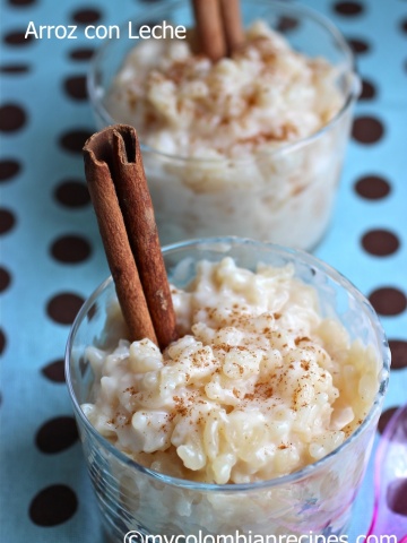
The true width of the creamy rice pudding at (234,381) is 7.2 centimeters.
For the cinnamon stick at (129,233), the width is 1.4 centimeters.
The direct distance between the creamy rice pudding at (234,381) and the cinnamon stick at (129,233) works out to 4.6 centimeters.
